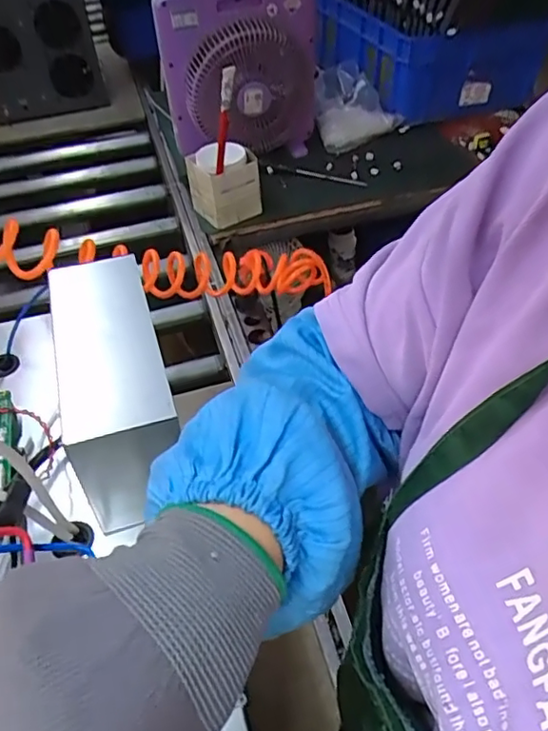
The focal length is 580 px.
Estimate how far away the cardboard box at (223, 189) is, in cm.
109.6
